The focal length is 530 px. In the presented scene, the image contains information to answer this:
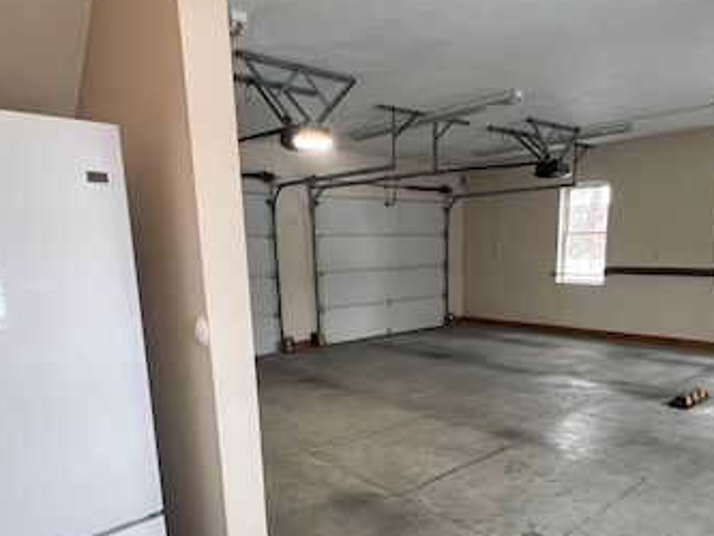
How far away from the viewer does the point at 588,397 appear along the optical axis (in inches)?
188

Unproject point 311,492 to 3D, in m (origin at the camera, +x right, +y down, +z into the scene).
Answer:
(-0.27, 1.40, 3.10)

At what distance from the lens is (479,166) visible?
809cm

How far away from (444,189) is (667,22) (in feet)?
20.5

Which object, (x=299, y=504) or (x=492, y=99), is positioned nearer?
(x=299, y=504)

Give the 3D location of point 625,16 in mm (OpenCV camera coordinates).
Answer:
(1656, -1483, 3433)

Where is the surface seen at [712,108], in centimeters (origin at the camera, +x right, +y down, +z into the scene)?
(378, -162, 568)

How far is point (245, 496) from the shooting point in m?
1.48

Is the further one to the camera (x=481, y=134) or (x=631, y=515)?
(x=481, y=134)

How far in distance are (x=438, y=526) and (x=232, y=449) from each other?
1.62 meters

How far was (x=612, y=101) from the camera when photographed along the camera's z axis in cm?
547

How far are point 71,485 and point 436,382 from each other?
4.61 metres

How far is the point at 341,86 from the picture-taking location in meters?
4.97

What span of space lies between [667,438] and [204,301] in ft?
12.1

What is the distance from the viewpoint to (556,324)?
28.2ft

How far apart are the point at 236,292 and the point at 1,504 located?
2.50 feet

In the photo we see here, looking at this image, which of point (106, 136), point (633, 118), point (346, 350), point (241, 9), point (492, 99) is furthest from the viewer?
point (346, 350)

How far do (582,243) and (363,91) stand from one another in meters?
4.94

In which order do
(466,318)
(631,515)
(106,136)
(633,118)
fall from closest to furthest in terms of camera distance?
1. (106,136)
2. (631,515)
3. (633,118)
4. (466,318)

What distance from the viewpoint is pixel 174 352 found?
1.67 metres

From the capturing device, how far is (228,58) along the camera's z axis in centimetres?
149

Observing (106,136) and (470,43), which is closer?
(106,136)

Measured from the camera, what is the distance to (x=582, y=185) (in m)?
8.20
